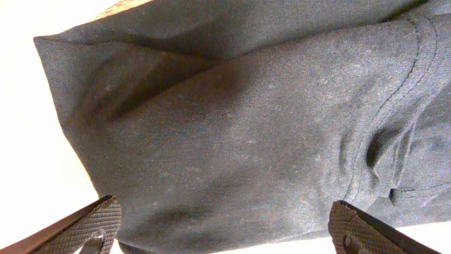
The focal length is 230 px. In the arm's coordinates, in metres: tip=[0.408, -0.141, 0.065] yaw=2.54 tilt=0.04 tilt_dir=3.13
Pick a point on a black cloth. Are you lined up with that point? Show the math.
Black cloth: at (180, 77)
Spot straight below the gripper: (221, 134)
Offset right in the picture ~ -0.025 m
Offset up in the picture ~ 0.040 m
Picture right, in the arm's axes = (cos(yaw), sin(yaw)) = (cos(2.54), sin(2.54)) = (-0.824, 0.566)
Picture up, in the arm's axes = (-sin(yaw), cos(yaw)) = (-0.566, -0.824)
Move = offset right * picture right + offset up * picture up = -0.025 * (-0.824, 0.566) + 0.040 * (-0.566, -0.824) = (-0.002, -0.047) m
New position = tip + move = (0.408, -0.141) + (-0.002, -0.047) = (0.406, -0.188) m
Distance to move = sqrt((-0.002)**2 + (-0.047)**2) = 0.047 m
Lined up (within 0.02 m)? 0.047 >= 0.02, so no
